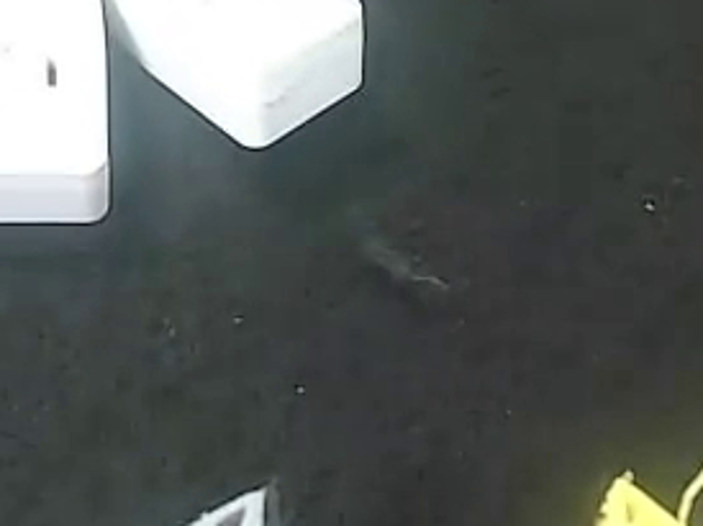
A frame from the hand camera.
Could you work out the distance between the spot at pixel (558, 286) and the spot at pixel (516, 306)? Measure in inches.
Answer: It comes to 0.4 inches.
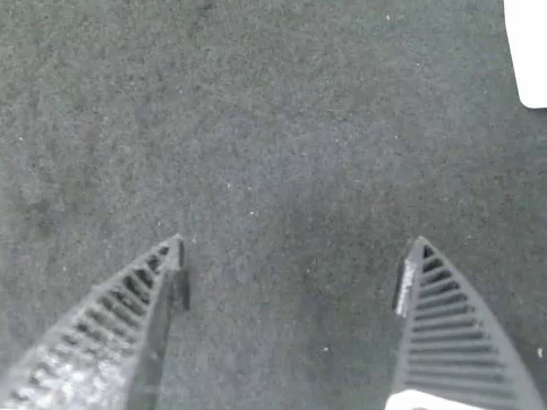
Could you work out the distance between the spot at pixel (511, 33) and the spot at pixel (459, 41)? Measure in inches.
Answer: It comes to 0.7 inches.
